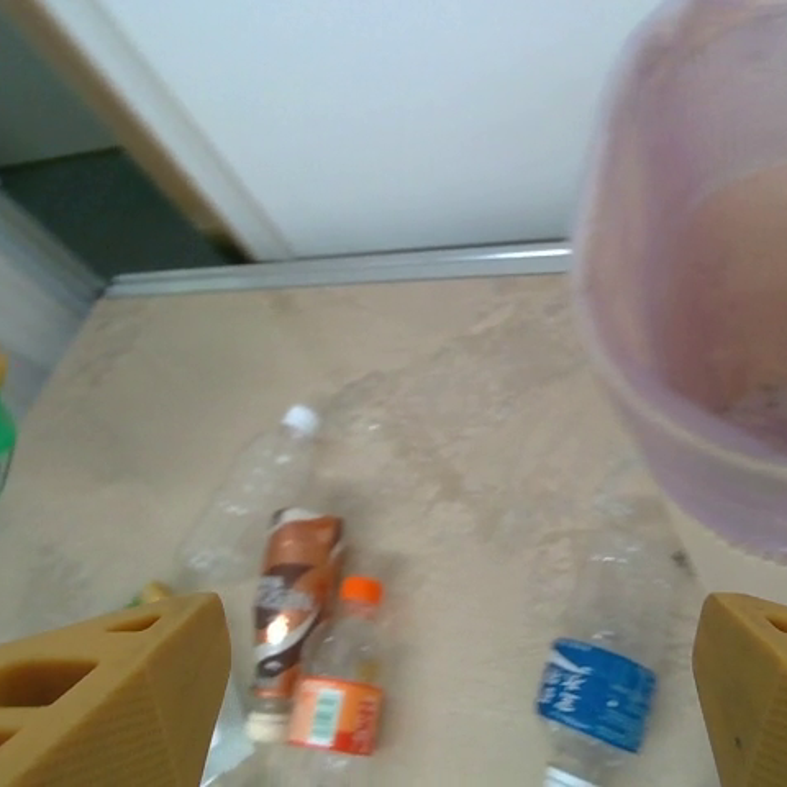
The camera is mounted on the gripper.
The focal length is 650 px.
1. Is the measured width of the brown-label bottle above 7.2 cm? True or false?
false
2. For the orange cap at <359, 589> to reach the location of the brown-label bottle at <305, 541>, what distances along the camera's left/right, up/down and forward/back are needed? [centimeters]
left by 4.4, up by 3.0 and forward by 1.8
